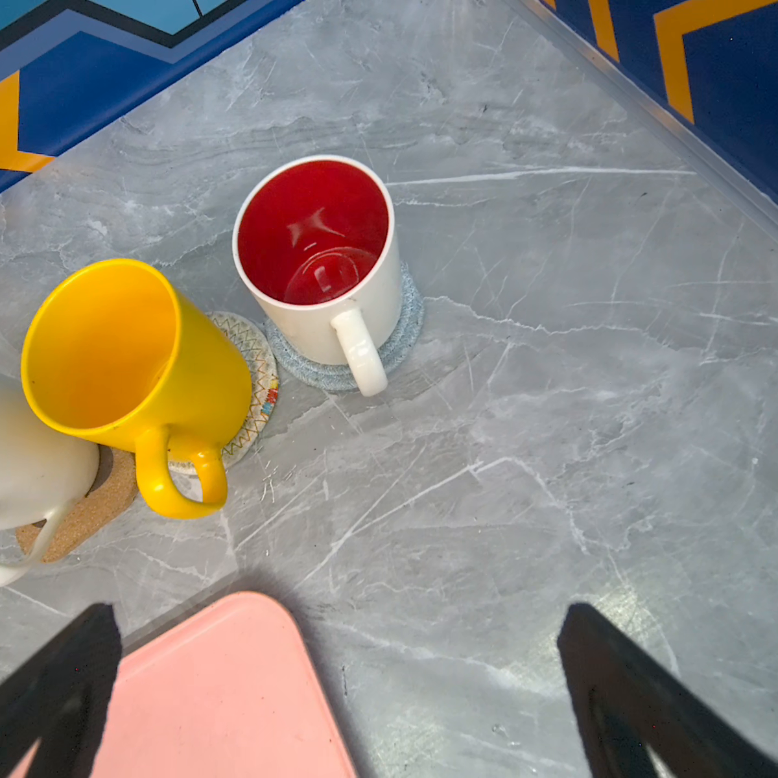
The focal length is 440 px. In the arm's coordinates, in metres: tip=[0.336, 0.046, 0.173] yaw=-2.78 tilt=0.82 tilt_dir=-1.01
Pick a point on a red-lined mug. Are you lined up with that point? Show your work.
Red-lined mug: pixel (322, 270)
Going straight down, the gripper lands at: (401, 569)
Offset right in the image ~ -0.040 m
Offset up in the image ~ 0.169 m
Image right, in the arm's axes = (cos(yaw), sin(yaw)) = (cos(-2.78), sin(-2.78)) = (-0.935, -0.354)
Image up, in the arm's axes = (-sin(yaw), cos(yaw)) = (0.354, -0.935)
Move = offset right * image right + offset up * image up = -0.040 * (-0.935, -0.354) + 0.169 * (0.354, -0.935) = (0.097, -0.144) m
New position = tip + move = (0.336, 0.046) + (0.097, -0.144) = (0.433, -0.098) m
Distance to move = sqrt(0.097**2 + (-0.144)**2) = 0.174 m
Lined up (within 0.02 m)? 0.174 >= 0.02, so no
